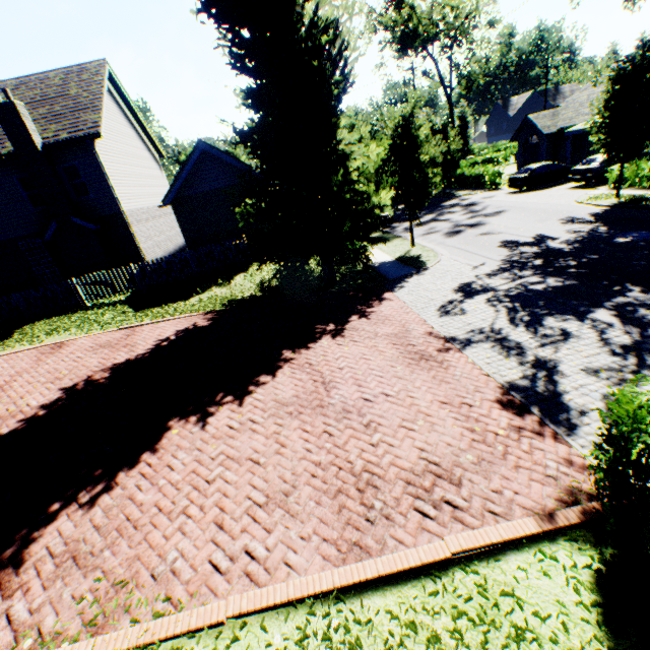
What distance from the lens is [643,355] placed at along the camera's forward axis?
6.21 m

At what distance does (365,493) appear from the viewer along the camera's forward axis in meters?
4.57

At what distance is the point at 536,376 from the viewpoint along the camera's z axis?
638 centimetres

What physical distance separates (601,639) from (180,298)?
15.3 metres

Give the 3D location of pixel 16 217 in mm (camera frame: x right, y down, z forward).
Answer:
(-15338, -5332, 16172)

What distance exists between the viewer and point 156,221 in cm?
2084

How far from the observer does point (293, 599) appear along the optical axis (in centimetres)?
344

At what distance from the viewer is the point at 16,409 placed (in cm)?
763

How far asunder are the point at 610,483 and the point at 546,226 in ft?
49.1

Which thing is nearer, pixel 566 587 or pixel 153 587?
pixel 566 587

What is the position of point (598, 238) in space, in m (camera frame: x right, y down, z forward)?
(10.47, -3.32, 12.43)

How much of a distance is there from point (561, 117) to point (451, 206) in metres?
19.4

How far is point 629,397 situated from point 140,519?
6.20 m

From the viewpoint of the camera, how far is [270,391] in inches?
279

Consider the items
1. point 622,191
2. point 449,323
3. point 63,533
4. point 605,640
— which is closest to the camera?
point 605,640

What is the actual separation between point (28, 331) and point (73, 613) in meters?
13.7

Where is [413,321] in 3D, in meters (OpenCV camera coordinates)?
(2.62, -0.10, 9.59)

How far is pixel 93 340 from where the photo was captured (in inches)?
439

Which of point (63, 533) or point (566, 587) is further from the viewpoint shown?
point (63, 533)

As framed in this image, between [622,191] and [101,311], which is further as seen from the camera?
[622,191]

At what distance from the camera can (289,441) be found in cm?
564

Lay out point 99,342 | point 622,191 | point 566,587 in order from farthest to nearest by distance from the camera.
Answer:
point 622,191 > point 99,342 > point 566,587

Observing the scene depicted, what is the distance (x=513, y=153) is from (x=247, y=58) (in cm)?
4746
